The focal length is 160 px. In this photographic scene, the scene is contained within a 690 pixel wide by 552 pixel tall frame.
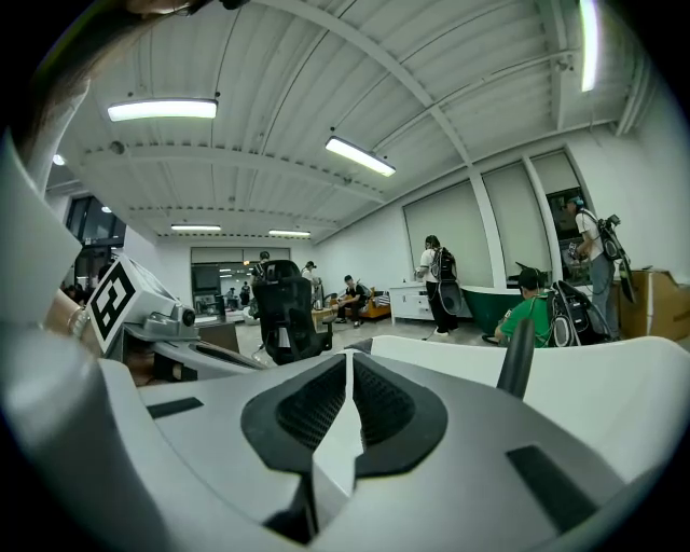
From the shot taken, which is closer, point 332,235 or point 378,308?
point 378,308

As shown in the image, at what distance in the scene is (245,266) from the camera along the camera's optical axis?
4790 mm

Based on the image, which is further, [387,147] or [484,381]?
[387,147]

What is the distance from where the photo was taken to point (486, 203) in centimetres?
214.0

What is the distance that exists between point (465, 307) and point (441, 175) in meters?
2.46

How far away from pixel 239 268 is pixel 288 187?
11.012 ft

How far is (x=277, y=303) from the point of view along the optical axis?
121.4 cm

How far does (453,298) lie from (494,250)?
125.0cm

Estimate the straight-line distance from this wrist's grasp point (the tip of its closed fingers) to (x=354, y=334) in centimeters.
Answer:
296.6

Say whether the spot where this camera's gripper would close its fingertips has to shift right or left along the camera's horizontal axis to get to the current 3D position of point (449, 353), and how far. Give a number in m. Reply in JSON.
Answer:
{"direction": "right", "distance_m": 0.487}

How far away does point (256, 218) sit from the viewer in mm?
3591

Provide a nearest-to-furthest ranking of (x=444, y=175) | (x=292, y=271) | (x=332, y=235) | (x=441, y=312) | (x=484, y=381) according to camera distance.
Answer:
(x=484, y=381) → (x=292, y=271) → (x=441, y=312) → (x=444, y=175) → (x=332, y=235)

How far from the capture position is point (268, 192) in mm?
2903

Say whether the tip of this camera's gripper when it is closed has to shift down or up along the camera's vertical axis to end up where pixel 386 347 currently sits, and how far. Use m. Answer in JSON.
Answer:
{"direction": "down", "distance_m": 0.366}

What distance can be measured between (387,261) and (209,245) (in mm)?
5263

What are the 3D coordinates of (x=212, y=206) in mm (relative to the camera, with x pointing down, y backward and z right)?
(-1534, -2884, -3022)

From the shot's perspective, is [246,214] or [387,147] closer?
[387,147]

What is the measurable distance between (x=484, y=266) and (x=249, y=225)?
5589 mm

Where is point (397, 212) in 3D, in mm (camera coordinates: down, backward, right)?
(-1452, -3602, 1167)

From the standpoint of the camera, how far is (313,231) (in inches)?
191.91

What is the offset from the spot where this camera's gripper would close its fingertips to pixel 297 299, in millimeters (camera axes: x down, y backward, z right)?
(134, -1098, -379)

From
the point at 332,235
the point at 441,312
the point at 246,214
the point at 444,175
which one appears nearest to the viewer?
the point at 441,312

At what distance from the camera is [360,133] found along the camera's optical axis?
181.6cm

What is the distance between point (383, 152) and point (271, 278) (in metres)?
2.52

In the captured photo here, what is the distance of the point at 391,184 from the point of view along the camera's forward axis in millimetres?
3172

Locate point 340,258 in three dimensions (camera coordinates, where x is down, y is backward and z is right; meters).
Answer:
(-0.537, -5.259, -0.242)

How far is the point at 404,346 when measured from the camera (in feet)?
2.71
